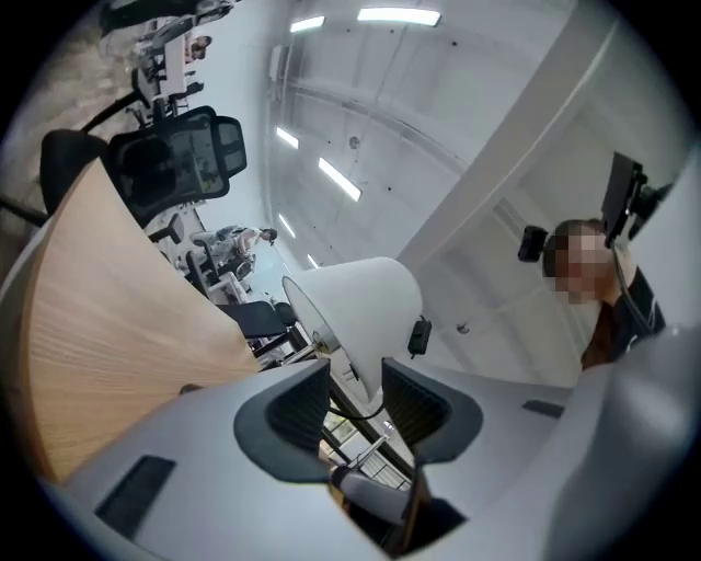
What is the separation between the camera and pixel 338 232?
472.3 cm

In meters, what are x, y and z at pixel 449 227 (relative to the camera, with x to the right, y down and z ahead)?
(0.720, -0.385, 1.093)

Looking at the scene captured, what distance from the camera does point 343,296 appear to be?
6.97 inches

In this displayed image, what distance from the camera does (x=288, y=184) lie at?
5.384 meters

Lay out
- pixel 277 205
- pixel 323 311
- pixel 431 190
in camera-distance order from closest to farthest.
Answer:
pixel 323 311, pixel 431 190, pixel 277 205

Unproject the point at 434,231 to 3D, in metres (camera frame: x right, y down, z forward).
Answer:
(0.648, -0.376, 1.203)

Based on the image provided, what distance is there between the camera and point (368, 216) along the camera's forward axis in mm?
3571

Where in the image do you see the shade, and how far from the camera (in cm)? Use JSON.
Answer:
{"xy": [362, 302], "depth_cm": 18.3}

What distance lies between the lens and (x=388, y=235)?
3408mm

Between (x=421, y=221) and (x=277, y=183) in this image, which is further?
(x=277, y=183)

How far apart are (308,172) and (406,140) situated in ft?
11.199

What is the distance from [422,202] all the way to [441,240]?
5.621 feet

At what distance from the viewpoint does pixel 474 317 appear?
259.3 cm

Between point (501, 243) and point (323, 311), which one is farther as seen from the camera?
point (501, 243)

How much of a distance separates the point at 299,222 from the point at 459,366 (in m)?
7.001

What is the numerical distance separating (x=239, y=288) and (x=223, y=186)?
1.274 meters

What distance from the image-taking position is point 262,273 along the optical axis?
5.340 metres

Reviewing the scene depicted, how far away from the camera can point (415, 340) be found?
0.234 m
